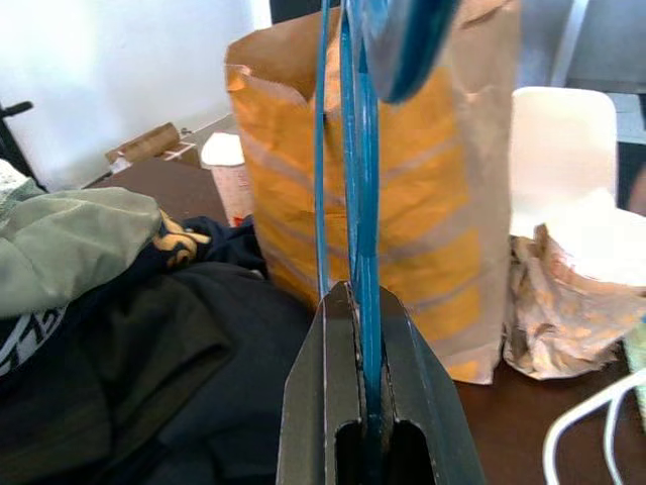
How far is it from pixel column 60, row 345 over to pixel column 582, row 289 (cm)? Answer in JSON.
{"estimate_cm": 31.4}

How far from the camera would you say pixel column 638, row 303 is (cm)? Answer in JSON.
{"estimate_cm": 26.6}

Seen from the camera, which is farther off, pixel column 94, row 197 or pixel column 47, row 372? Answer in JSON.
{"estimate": "pixel column 94, row 197"}

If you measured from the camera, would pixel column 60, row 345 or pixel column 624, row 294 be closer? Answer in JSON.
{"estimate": "pixel column 60, row 345"}

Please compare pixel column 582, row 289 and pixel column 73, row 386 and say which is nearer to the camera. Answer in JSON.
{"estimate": "pixel column 73, row 386"}

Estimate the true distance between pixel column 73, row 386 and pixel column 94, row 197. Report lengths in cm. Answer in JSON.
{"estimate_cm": 11.7}

